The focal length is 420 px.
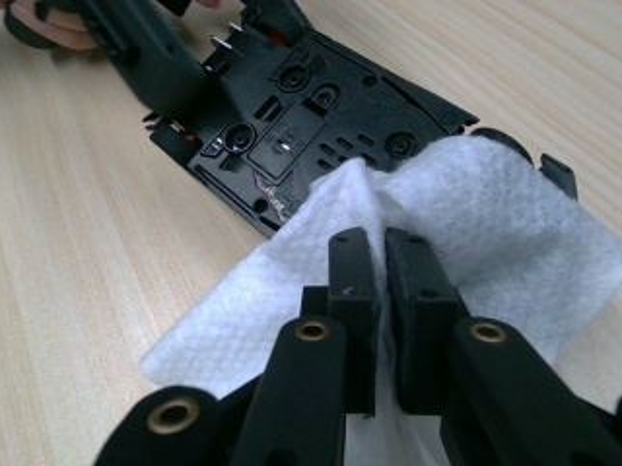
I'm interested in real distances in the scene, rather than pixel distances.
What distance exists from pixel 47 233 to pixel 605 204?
0.687 ft

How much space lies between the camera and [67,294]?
15.5 cm

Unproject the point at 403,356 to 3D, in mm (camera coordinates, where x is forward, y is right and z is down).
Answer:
(73, 16, 22)

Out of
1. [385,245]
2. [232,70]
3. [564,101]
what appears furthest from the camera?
[564,101]

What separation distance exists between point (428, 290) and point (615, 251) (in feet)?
0.185

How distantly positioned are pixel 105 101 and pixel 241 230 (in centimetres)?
11.1

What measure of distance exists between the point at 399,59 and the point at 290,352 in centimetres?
17.5

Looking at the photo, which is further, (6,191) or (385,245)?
(6,191)

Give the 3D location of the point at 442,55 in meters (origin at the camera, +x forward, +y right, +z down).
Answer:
(0.195, 0.062, -0.084)

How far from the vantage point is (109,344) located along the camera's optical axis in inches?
5.60

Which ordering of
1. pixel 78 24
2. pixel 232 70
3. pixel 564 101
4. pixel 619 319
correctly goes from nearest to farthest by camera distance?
1. pixel 619 319
2. pixel 232 70
3. pixel 564 101
4. pixel 78 24

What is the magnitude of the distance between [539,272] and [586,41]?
15.2 cm

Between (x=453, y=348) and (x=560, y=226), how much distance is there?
0.152ft

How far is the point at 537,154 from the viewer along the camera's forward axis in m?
0.158

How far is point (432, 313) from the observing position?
69 millimetres

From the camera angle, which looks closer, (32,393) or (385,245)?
(385,245)

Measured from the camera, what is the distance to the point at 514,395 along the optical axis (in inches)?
2.04

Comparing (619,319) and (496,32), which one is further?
(496,32)

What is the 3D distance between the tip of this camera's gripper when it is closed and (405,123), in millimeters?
39

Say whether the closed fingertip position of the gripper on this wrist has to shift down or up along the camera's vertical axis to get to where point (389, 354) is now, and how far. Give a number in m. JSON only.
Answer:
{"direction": "down", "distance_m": 0.017}

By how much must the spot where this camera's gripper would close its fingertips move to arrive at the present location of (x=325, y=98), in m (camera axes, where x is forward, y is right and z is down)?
(0.027, -0.009, -0.051)

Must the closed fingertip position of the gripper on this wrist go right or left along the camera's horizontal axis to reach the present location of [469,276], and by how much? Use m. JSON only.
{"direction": "right", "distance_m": 0.024}

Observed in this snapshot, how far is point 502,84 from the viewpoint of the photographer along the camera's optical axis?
180 millimetres

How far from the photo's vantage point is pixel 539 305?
0.320 feet

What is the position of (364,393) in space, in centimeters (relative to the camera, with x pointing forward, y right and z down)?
(7.3, 0.9, 2.8)

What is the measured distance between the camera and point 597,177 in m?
0.149

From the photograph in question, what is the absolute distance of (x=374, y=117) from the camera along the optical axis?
0.121 metres
